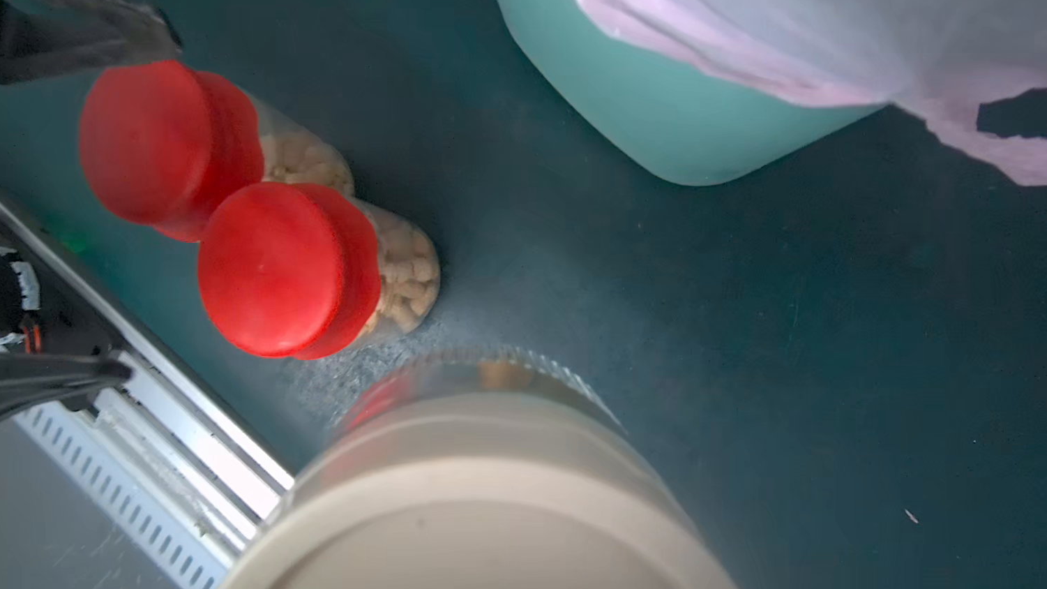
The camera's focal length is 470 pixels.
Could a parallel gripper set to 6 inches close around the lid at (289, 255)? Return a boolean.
true
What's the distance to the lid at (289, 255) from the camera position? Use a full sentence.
The distance from the camera to the lid at (289, 255) comes out to 7.0 inches.
